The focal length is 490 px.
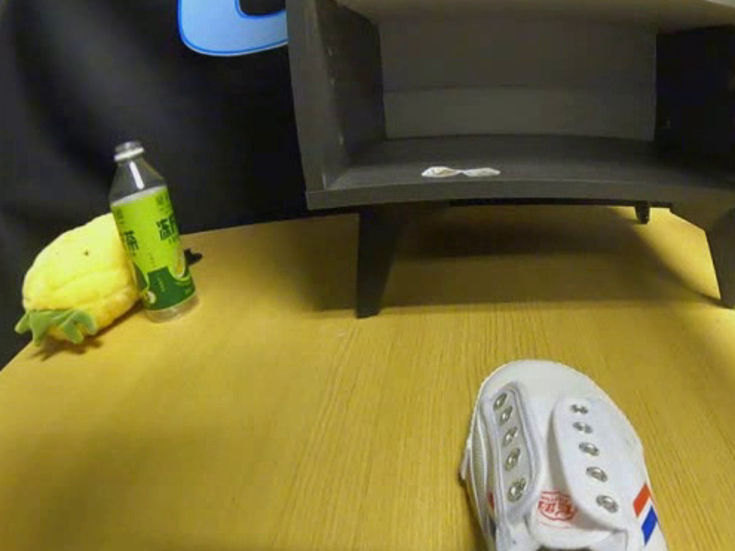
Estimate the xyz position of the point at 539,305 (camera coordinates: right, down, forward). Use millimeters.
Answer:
(140, 25, 380)

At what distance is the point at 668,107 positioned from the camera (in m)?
0.45

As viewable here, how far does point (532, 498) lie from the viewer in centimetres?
14.3

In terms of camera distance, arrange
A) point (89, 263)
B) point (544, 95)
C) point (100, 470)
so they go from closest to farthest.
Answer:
point (100, 470) → point (89, 263) → point (544, 95)

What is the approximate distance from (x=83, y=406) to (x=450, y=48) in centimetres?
55.2

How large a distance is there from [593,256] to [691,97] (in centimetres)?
22.6

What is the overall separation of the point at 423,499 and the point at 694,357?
0.23 metres

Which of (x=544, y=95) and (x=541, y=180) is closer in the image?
(x=541, y=180)

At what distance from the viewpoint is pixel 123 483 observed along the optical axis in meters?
0.26

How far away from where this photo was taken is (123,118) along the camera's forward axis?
2.209 ft

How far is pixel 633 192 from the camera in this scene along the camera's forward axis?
0.30 metres

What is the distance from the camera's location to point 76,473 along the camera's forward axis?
0.27m

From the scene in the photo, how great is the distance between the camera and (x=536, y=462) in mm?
159

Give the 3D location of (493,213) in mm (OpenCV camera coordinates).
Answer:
(154, -94, 600)

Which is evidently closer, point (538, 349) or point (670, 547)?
point (670, 547)

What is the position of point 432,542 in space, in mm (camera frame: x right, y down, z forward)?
(26, 142, 194)

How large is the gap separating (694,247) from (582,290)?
0.20 meters

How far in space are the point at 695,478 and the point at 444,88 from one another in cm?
52.1

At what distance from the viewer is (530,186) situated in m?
0.32

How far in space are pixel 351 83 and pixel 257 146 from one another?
0.33 meters

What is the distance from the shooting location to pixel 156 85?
0.66 meters

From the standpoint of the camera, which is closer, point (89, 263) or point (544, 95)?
point (89, 263)

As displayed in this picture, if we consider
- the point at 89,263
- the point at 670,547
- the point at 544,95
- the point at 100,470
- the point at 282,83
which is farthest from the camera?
the point at 282,83
